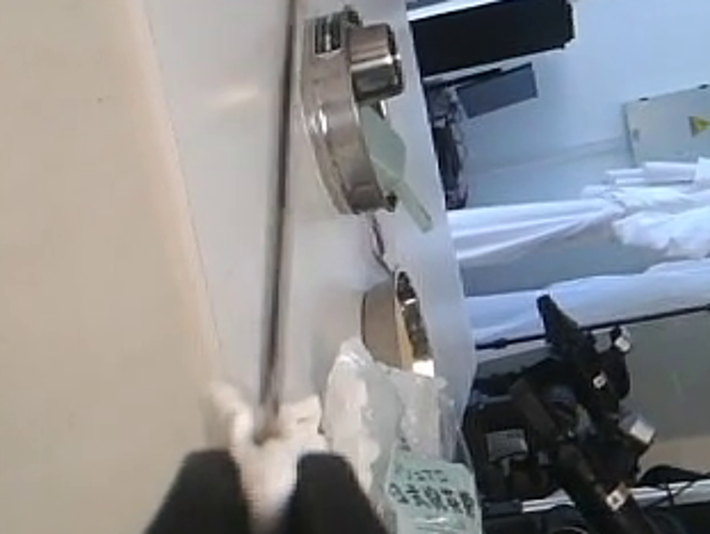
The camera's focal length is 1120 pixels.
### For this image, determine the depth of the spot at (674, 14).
The depth of the spot at (674, 14) is 17.1 ft.

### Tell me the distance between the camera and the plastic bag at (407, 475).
The plastic bag at (407, 475) sits 2.8 ft from the camera.

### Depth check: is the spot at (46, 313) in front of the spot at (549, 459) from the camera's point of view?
yep

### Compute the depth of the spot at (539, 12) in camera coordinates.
Seen from the camera, the spot at (539, 12) lies at a depth of 16.6 ft.

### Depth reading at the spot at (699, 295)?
The camera sees the spot at (699, 295) at a depth of 11.3 ft.

